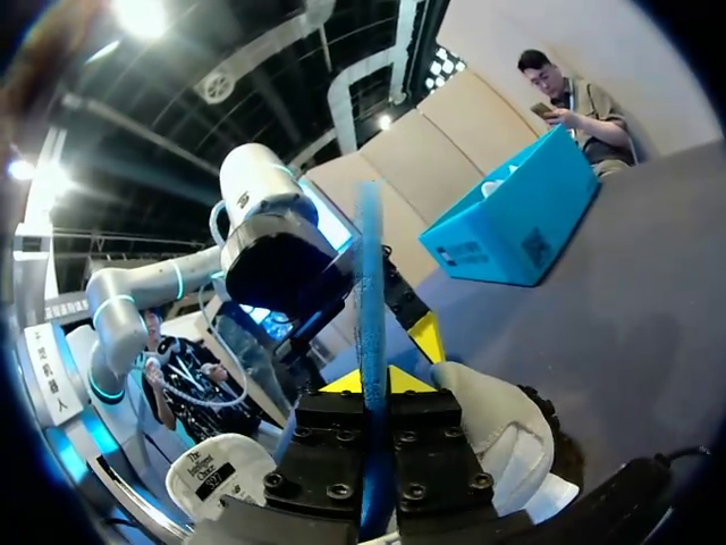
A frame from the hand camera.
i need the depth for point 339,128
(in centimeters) Roughly 455.3 cm.
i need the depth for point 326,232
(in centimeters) Roughly 182.4 cm.
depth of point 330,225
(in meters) Roughly 1.812 m.
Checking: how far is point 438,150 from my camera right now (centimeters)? Roughly 213.6 cm.
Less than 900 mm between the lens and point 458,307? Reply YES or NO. YES.
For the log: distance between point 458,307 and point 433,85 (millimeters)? Roughly 5669 mm.
